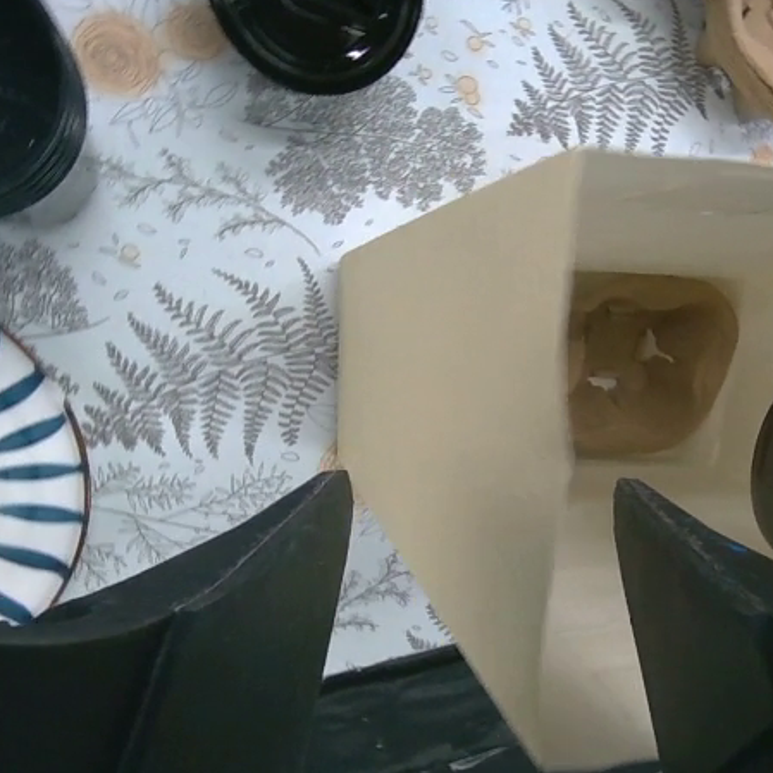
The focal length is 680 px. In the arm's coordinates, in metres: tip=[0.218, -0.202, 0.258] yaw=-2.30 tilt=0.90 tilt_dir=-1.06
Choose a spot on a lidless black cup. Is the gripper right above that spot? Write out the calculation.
Lidless black cup: pixel (23, 55)
Going straight down, the gripper lands at: (319, 426)
Offset right in the image ≈ -0.121 m
Offset up in the image ≈ 0.147 m
Image right, in the arm's axes = (cos(yaw), sin(yaw)) = (cos(-2.30), sin(-2.30)) = (-0.666, -0.746)
Image up, in the arm's axes = (-sin(yaw), cos(yaw)) = (0.746, -0.666)
Move = offset right × image right + offset up × image up = -0.121 × (-0.666, -0.746) + 0.147 × (0.746, -0.666) = (0.190, -0.008) m
Goal = tip + move = (0.218, -0.202) + (0.190, -0.008) = (0.408, -0.210) m
Length of the move = √(0.190² + (-0.008)²) = 0.190 m
Lined up (within 0.02 m)? 0.190 ≥ 0.02, so no
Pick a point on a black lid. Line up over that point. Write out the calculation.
Black lid: pixel (314, 42)
Going straight down, the gripper lands at: (319, 426)
Offset right in the image ≈ -0.011 m
Offset up in the image ≈ 0.173 m
Image right, in the arm's axes = (cos(yaw), sin(yaw)) = (cos(-2.30), sin(-2.30)) = (-0.666, -0.746)
Image up, in the arm's axes = (-sin(yaw), cos(yaw)) = (0.746, -0.666)
Move = offset right × image right + offset up × image up = -0.011 × (-0.666, -0.746) + 0.173 × (0.746, -0.666) = (0.136, -0.107) m
Goal = tip + move = (0.218, -0.202) + (0.136, -0.107) = (0.354, -0.309) m
Length of the move = √(0.136² + (-0.107)²) = 0.173 m
Lined up before moving (within 0.02 m)? 0.173 ≥ 0.02, so no
